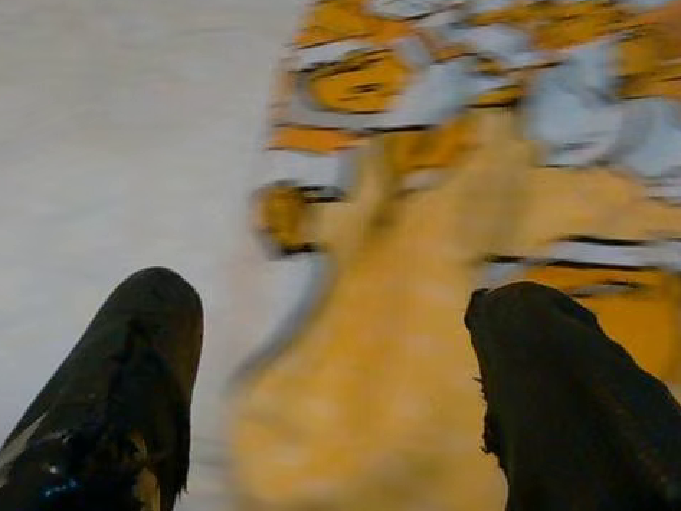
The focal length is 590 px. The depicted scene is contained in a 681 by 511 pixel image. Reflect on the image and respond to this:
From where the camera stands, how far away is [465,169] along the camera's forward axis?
38.2 centimetres

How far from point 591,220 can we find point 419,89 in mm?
186

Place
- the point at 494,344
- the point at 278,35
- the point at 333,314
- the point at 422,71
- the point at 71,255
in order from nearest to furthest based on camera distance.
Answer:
the point at 494,344 < the point at 333,314 < the point at 71,255 < the point at 422,71 < the point at 278,35

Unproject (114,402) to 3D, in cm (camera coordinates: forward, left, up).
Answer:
(6.3, 2.5, -1.6)

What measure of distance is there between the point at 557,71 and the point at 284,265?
355 millimetres

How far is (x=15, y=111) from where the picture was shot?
551 millimetres

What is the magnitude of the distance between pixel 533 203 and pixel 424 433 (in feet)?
0.708

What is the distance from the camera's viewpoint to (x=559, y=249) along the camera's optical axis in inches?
14.42

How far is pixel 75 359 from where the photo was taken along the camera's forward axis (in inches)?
2.73

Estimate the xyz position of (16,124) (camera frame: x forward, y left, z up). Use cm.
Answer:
(53.0, 31.0, 12.5)

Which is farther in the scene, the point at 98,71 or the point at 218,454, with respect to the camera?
the point at 98,71

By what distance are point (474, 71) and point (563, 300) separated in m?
0.498

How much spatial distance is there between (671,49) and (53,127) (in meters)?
0.611

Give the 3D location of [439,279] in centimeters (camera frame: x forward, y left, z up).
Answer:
(29.1, -4.8, -1.2)

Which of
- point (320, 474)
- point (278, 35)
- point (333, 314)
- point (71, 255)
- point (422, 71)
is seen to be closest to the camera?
point (320, 474)

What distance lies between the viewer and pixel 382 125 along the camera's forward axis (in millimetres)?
452

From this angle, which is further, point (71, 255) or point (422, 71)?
point (422, 71)

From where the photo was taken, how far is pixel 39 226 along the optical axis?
1.344ft

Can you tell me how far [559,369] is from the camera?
7.7 centimetres

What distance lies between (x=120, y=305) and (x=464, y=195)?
0.931 ft

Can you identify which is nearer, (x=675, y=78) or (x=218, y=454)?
(x=218, y=454)

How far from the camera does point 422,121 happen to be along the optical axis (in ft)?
1.481

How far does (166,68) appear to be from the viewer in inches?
24.82
